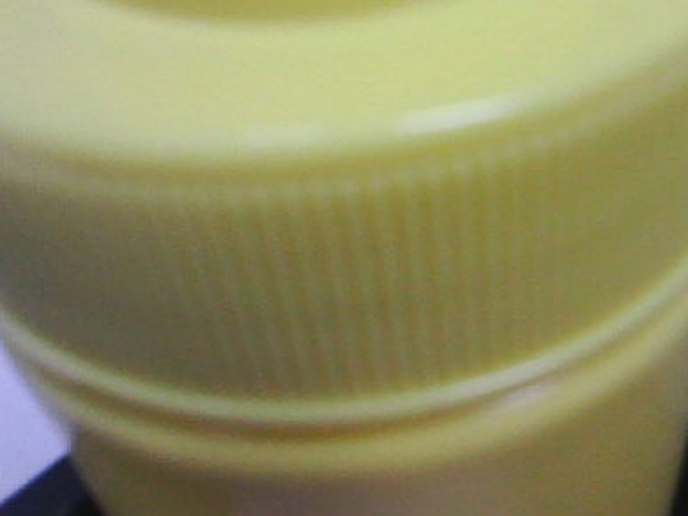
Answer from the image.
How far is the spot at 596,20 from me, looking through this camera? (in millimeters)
Looks like 63 mm.

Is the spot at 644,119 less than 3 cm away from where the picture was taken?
no

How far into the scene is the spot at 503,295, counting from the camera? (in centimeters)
I'd estimate 6.2 cm.

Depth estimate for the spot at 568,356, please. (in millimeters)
Somewhere near 68 mm.

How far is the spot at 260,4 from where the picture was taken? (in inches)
Depth: 2.4 in.

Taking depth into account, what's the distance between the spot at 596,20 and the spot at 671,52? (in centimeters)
Best guess: 0.7 cm.

